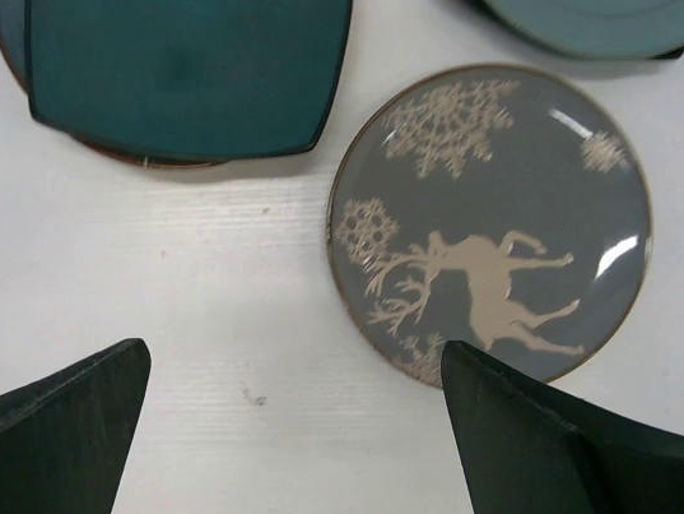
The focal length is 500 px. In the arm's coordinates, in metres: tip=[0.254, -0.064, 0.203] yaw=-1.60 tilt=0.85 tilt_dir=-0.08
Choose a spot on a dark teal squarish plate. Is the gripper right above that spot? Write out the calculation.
Dark teal squarish plate: at (185, 61)
Spot straight below the gripper: (289, 308)
Offset right in the image ≈ -0.060 m
Offset up in the image ≈ 0.144 m
Image right, in the arm's axes = (cos(yaw), sin(yaw)) = (cos(-1.60), sin(-1.60)) = (-0.029, -1.000)
Image up, in the arm's axes = (-sin(yaw), cos(yaw)) = (1.000, -0.029)
Move = offset right * image right + offset up * image up = -0.060 * (-0.029, -1.000) + 0.144 * (1.000, -0.029) = (0.146, 0.056) m
New position = tip + move = (0.254, -0.064) + (0.146, 0.056) = (0.400, -0.008) m
Distance to move = sqrt(0.146^2 + 0.056^2) = 0.156 m
Lined up (within 0.02 m)? 0.156 >= 0.02, so no
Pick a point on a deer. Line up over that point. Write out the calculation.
Deer: at (491, 278)
Spot straight below the gripper: (289, 308)
Offset right in the image ≈ 0.135 m
Offset up in the image ≈ 0.021 m
Image right, in the arm's axes = (cos(yaw), sin(yaw)) = (cos(-1.60), sin(-1.60)) = (-0.029, -1.000)
Image up, in the arm's axes = (-sin(yaw), cos(yaw)) = (1.000, -0.029)
Move = offset right * image right + offset up * image up = 0.135 * (-0.029, -1.000) + 0.021 * (1.000, -0.029) = (0.017, -0.136) m
New position = tip + move = (0.254, -0.064) + (0.017, -0.136) = (0.271, -0.200) m
Distance to move = sqrt(0.017^2 + (-0.136)^2) = 0.137 m
Lined up before moving (within 0.02 m)? 0.137 >= 0.02, so no
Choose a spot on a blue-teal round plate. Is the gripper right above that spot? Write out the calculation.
Blue-teal round plate: at (599, 4)
Spot straight below the gripper: (289, 308)
Offset right in the image ≈ 0.193 m
Offset up in the image ≈ 0.195 m
Image right, in the arm's axes = (cos(yaw), sin(yaw)) = (cos(-1.60), sin(-1.60)) = (-0.029, -1.000)
Image up, in the arm's axes = (-sin(yaw), cos(yaw)) = (1.000, -0.029)
Move = offset right * image right + offset up * image up = 0.193 * (-0.029, -1.000) + 0.195 * (1.000, -0.029) = (0.189, -0.199) m
New position = tip + move = (0.254, -0.064) + (0.189, -0.199) = (0.443, -0.263) m
Distance to move = sqrt(0.189^2 + (-0.199)^2) = 0.274 m
Lined up (within 0.02 m)? 0.274 >= 0.02, so no
